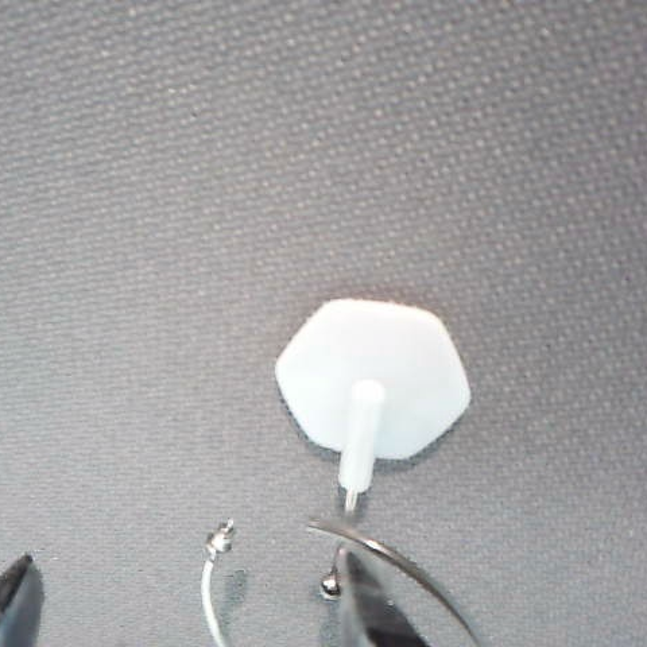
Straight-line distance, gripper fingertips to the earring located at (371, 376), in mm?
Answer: 40 mm
